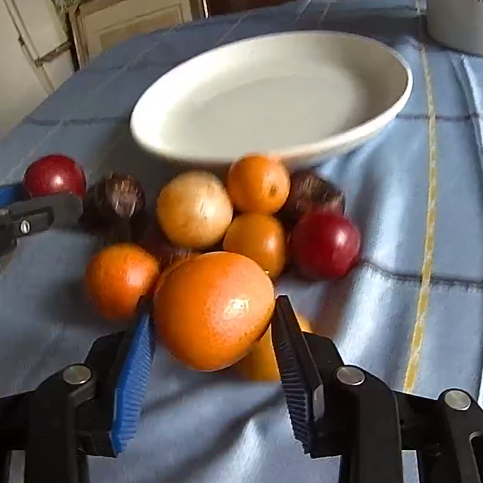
### The small orange fruit located at (214, 303) — how wide is it in reality?
a: 0.10 m
b: 0.16 m
c: 0.04 m
d: 0.06 m
c

### Along the viewing direction, how far away is the small orange fruit located at (214, 303)?
a: 0.06 m
b: 0.10 m
b

### Where along the depth axis is the white plate, counting from the camera?
a: 0.34 m
b: 0.50 m
a

### Say the depth of the red cherry tomato located at (55, 174).
a: 0.34 m
b: 0.19 m
b

